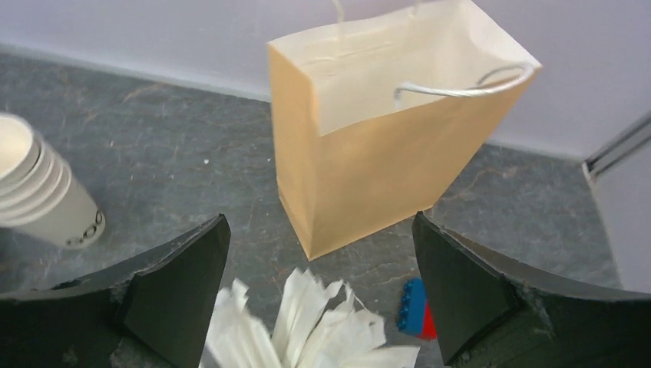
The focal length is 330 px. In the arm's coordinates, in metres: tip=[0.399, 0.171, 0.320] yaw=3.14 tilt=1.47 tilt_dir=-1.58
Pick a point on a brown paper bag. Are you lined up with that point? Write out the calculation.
Brown paper bag: at (381, 136)
Going straight down, the gripper lands at: (312, 280)
Gap right in the picture ≈ 0.051 m
Gap up in the picture ≈ 0.106 m
Picture right, in the arm's axes = (cos(yaw), sin(yaw)) = (cos(3.14), sin(3.14)) = (-1.000, 0.002)
Picture up, in the arm's axes = (-sin(yaw), cos(yaw)) = (-0.002, -1.000)
Move = gap right · picture right + gap up · picture up = 0.051 · (-1.000, 0.002) + 0.106 · (-0.002, -1.000) = (-0.051, -0.106) m
Goal = tip + move = (0.399, 0.171) + (-0.051, -0.106) = (0.348, 0.065) m
Distance to move = √((-0.051)² + (-0.106)²) = 0.118 m
Lined up (within 0.02 m)? 0.118 ≥ 0.02, so no
